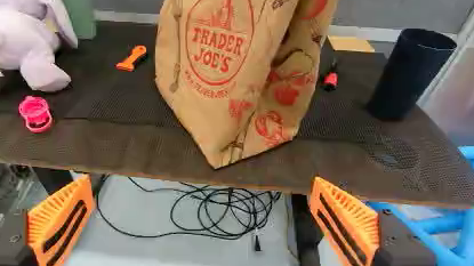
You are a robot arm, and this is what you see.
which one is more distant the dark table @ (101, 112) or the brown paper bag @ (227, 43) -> I'd go with the dark table.
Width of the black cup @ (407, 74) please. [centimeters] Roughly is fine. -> 8 cm
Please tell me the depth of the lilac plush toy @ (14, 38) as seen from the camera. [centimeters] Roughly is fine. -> The lilac plush toy @ (14, 38) sits about 55 cm away.
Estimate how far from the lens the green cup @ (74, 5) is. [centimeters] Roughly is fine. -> The camera is 74 cm from the green cup @ (74, 5).
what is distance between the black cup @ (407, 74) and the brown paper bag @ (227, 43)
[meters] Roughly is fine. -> Somewhere around 0.33 m.
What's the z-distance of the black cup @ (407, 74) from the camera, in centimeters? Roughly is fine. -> The depth is 49 cm.
